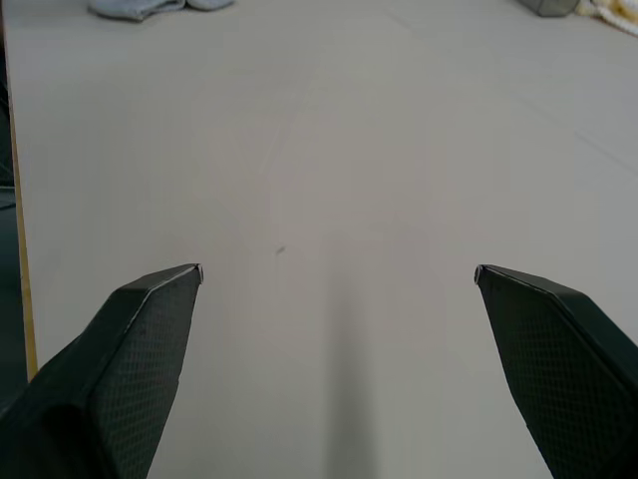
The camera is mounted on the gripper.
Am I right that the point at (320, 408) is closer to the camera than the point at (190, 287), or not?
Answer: No
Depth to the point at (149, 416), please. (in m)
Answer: The z-distance from the camera to the point at (149, 416) is 0.069 meters.
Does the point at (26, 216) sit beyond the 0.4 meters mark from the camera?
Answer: No
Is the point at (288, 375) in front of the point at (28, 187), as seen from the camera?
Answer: Yes
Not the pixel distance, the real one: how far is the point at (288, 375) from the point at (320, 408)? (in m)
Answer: Taking depth into account, the point at (288, 375) and the point at (320, 408) are 0.017 meters apart.
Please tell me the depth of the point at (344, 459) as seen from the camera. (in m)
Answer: The point at (344, 459) is at a depth of 0.137 meters.
